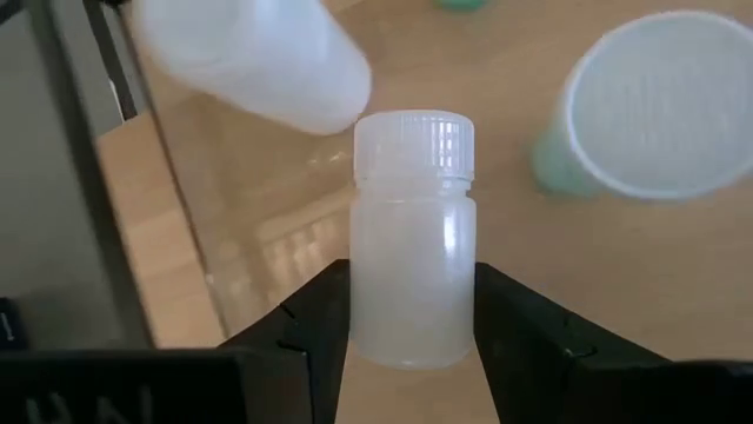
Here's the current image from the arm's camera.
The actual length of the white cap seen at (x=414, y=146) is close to 29 millimeters.
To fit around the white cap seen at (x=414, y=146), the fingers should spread 15 millimeters.
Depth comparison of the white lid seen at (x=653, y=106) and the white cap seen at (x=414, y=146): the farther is the white cap.
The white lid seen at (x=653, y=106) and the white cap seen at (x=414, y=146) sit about 46 millimeters from each other.
